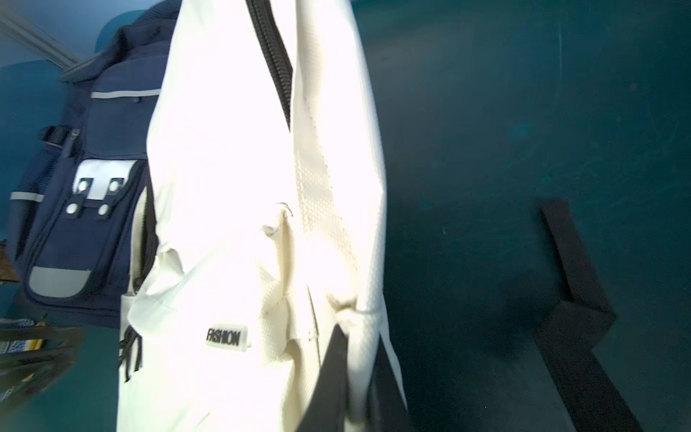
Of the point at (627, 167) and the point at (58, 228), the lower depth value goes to the point at (627, 167).
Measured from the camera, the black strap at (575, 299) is 7 in away.
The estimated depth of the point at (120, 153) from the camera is 15 in.
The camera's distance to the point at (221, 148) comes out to 8 in.
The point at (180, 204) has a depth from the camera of 10 in.
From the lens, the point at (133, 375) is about 10 in away.
